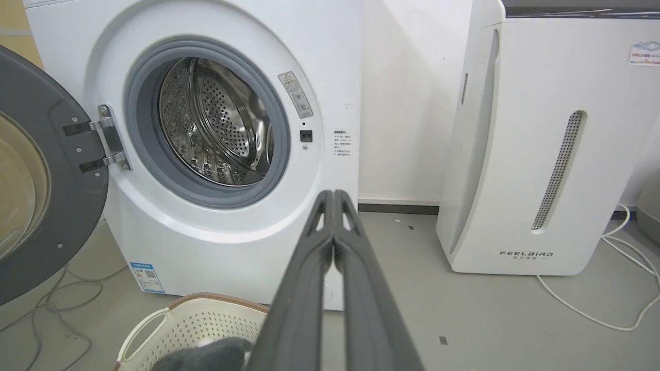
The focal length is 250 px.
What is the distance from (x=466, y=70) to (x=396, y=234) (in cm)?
59.5

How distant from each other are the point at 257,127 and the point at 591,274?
3.770ft

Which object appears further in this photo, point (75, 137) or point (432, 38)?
point (432, 38)

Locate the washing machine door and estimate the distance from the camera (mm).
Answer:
(51, 217), 443 mm

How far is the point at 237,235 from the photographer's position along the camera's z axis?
58.2 cm

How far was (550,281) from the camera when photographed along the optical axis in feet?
2.373

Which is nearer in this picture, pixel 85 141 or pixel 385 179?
pixel 85 141

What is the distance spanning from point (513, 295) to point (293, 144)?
2.415 feet

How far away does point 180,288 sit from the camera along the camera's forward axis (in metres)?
0.678

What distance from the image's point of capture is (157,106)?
0.543 meters

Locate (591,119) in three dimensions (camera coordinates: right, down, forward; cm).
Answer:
(55.8, -13.4, 51.4)

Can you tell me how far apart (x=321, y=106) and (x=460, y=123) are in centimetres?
46.9

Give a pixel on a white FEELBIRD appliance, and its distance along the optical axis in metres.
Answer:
(541, 154), 0.559 metres

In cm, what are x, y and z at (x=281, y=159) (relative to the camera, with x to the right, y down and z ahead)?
(-9.2, -4.4, 49.4)

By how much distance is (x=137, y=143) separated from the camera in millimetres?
517

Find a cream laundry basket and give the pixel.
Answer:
[180,319]

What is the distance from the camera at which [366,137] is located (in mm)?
960

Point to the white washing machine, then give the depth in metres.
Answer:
(216, 247), 0.591 metres

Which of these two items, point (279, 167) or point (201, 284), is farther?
point (201, 284)

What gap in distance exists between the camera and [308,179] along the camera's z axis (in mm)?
506

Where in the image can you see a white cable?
[603,323]

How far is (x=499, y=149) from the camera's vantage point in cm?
56.9
